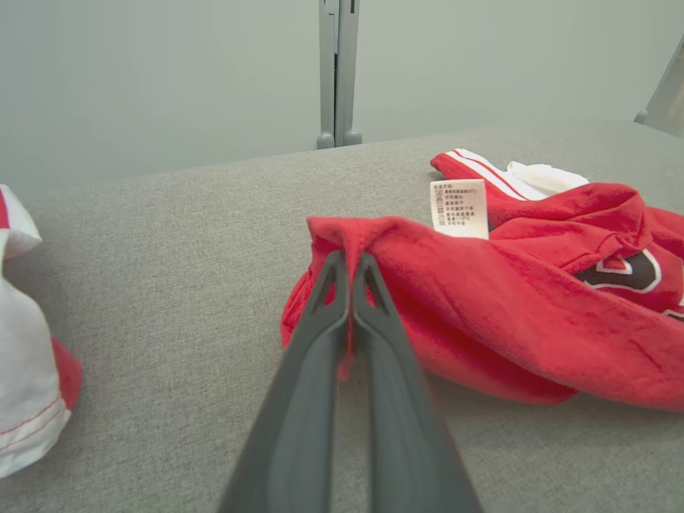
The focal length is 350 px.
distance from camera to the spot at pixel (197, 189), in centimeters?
Estimated at 32.6 centimeters.
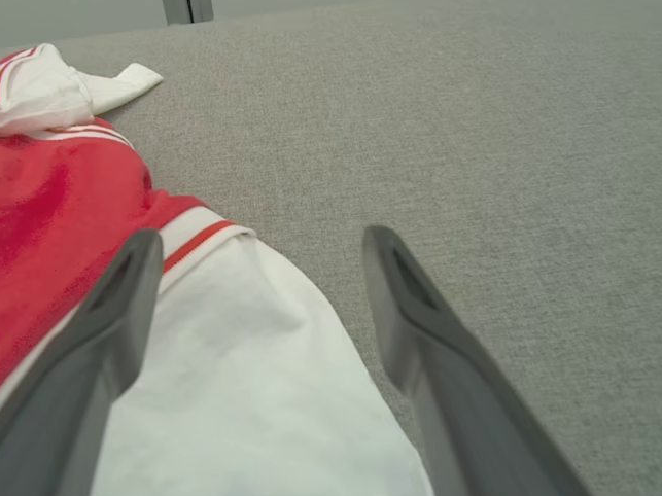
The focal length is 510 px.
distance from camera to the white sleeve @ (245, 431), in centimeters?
Estimated at 16.5 centimeters.
